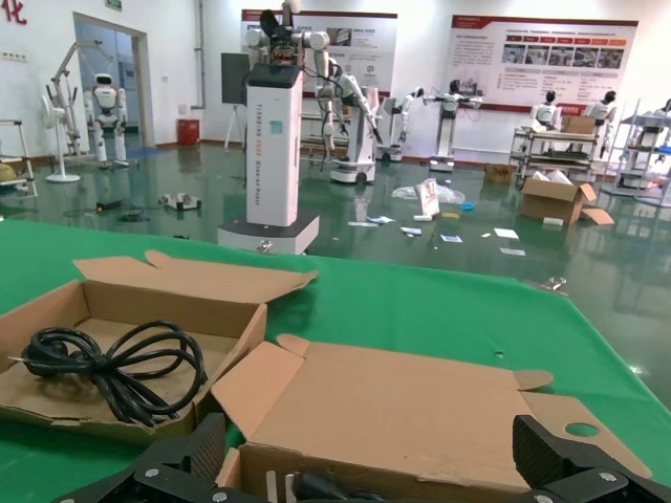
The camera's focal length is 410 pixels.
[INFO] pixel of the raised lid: (x=398, y=409)
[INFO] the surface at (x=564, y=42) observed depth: 19 ft
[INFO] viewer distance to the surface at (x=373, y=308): 2 ft
